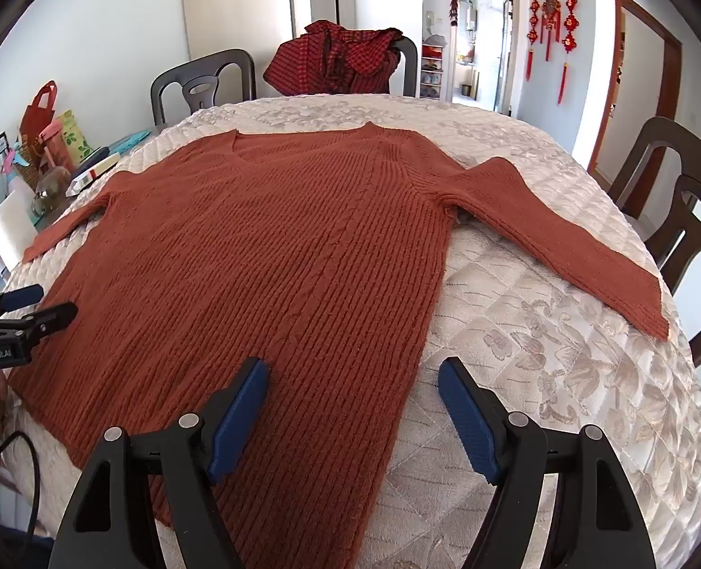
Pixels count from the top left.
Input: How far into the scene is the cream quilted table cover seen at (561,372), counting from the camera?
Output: 4.1 inches.
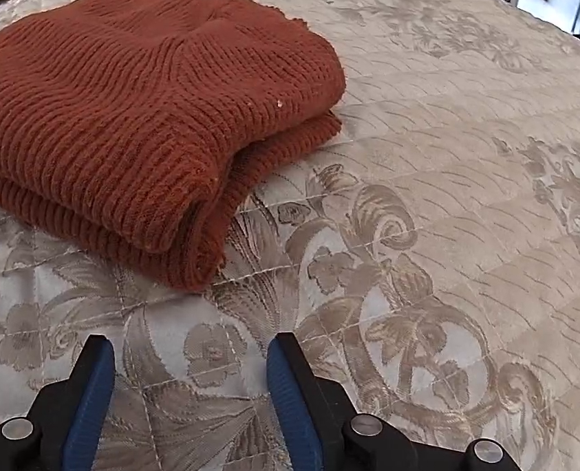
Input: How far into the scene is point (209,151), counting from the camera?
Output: 4.6 inches.
